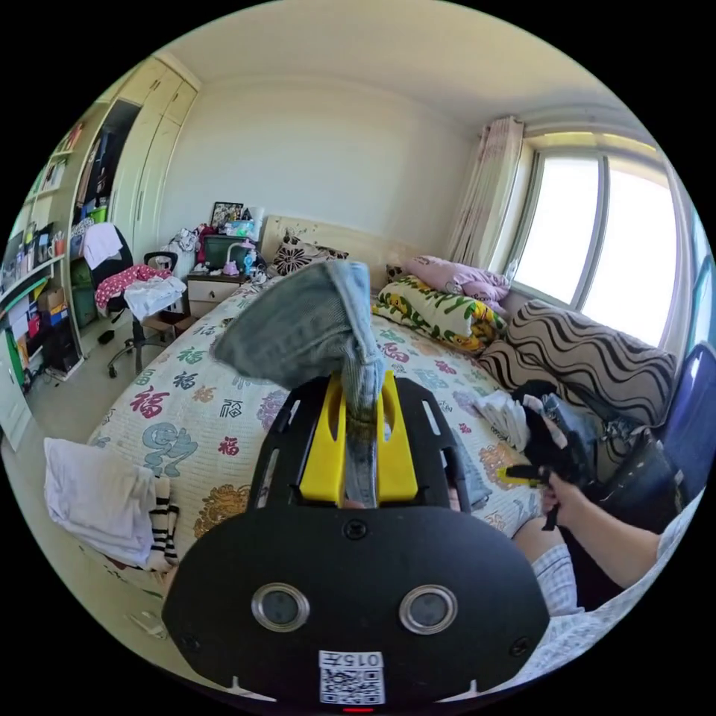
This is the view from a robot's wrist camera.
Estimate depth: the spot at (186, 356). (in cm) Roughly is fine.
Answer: 63 cm
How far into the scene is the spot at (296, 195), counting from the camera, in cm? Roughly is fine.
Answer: 174 cm
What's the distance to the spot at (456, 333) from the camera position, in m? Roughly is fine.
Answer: 1.26 m
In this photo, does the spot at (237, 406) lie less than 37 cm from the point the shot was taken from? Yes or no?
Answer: No
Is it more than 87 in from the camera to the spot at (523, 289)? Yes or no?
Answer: No
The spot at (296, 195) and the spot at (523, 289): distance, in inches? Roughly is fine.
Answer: 94 in
